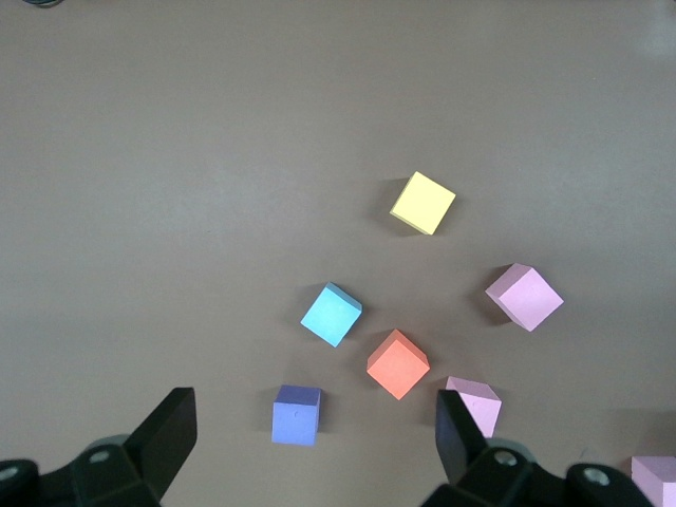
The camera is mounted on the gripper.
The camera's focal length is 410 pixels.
The orange block at x=397, y=363, relative to the gripper: left side or right side? -> right
hand lined up w/ the blue block at x=334, y=312 to within 3 centimetres? -> nope
How far away is the pink block at x=522, y=293 from the hand's fingertips? -> 44.7 centimetres
